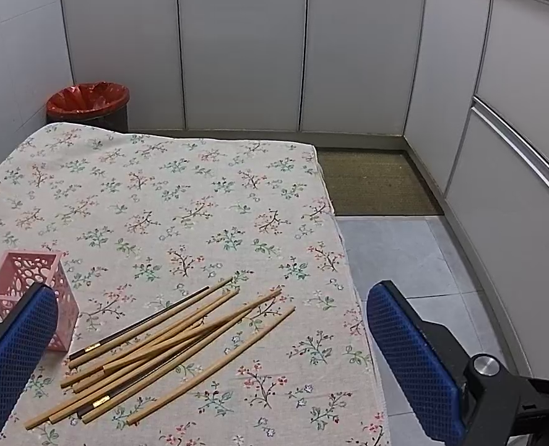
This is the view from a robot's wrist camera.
Q: Estimate the distance between the camera and point (421, 139). Answer in a sentence.
A: It's roughly 119 cm from the lens.
Q: Is point (390, 397) further back in the scene than point (393, 34)? Reply YES or NO.
A: NO
Q: Between point (393, 34) and point (203, 25), how far is it? Tell me briefly.
A: Straight line: 61 cm.
Q: What's the straight distance from point (85, 226) over to point (390, 397)? Answer in a sentence.
A: It comes to 65 cm.
Q: how far apart point (225, 315) and point (421, 139)
Tell me briefly.
A: About 100 cm.
Q: Camera distance of point (225, 315)? Answer in a sentence.
A: Its depth is about 44 cm.
Q: Which one is less deep in the scene, point (203, 25) or point (85, 226)? Tell me briefly.
A: Point (85, 226).
